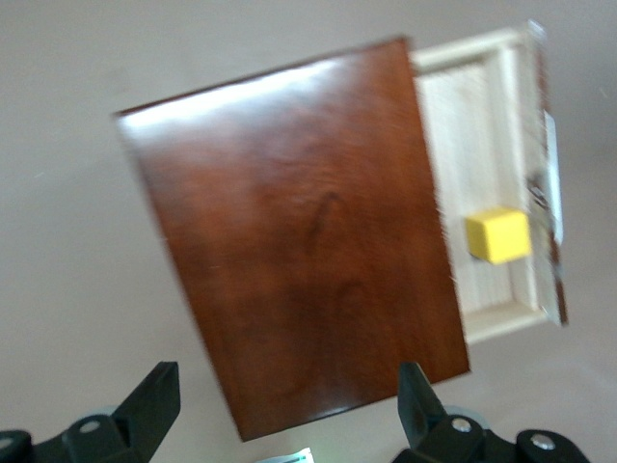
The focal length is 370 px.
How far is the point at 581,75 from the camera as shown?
0.544 m

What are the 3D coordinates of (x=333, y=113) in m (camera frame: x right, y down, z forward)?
(0.019, -0.106, 0.323)

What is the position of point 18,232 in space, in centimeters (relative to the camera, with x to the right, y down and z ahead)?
(-41.1, -0.4, 52.0)

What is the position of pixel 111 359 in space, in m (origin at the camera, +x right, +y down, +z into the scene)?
(-0.311, 0.192, 0.576)

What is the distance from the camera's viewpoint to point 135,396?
12.4 cm

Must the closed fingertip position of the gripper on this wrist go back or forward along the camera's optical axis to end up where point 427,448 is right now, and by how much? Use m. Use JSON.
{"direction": "back", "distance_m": 0.069}

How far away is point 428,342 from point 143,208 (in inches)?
16.38

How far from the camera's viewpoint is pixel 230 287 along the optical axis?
0.350 meters

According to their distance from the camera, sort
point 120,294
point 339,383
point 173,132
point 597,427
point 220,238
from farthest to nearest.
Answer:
point 597,427 > point 120,294 > point 339,383 > point 220,238 > point 173,132

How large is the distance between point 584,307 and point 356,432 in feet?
1.475

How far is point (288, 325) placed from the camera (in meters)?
0.364

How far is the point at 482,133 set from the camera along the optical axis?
1.409 feet

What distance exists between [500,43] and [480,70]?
43 millimetres

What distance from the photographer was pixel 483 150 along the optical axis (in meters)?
0.435

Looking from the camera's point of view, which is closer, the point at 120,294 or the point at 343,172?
the point at 343,172

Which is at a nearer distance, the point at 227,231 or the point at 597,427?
the point at 227,231

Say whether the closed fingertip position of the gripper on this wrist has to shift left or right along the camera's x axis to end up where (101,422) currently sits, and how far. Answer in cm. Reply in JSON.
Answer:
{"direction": "left", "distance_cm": 5.2}

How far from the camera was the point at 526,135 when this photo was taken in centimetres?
38.5

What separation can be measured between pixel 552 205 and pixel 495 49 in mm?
171

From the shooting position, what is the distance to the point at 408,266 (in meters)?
0.361

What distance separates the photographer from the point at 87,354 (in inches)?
22.45

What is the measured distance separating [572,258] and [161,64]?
693 mm

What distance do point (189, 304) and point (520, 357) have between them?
0.582 m

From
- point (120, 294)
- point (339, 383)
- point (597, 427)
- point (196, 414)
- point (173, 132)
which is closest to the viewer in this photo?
point (173, 132)

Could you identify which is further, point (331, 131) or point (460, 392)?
point (460, 392)

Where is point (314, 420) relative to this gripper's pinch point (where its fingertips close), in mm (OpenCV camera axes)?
(14, 131, 227)

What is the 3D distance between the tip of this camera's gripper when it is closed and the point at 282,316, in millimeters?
198
